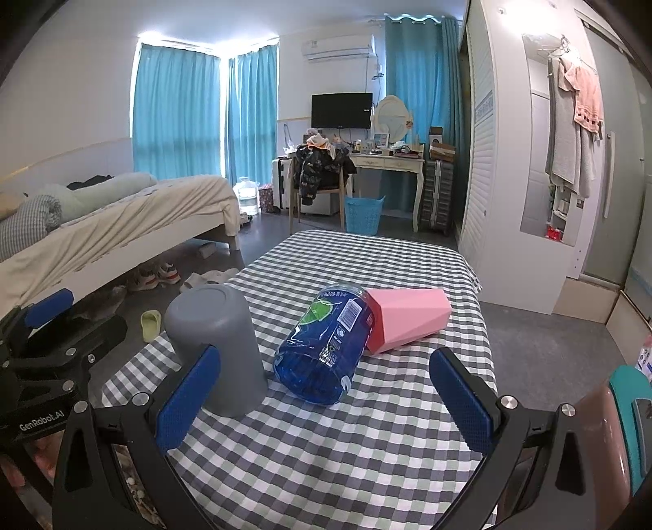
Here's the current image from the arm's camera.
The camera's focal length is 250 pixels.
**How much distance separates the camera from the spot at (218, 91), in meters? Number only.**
2.789

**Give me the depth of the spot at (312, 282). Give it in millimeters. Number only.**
404

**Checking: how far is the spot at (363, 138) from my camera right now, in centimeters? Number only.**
253.6

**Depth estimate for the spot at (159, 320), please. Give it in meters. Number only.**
1.042

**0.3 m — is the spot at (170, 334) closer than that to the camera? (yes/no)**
yes

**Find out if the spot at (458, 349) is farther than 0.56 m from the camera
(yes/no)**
no

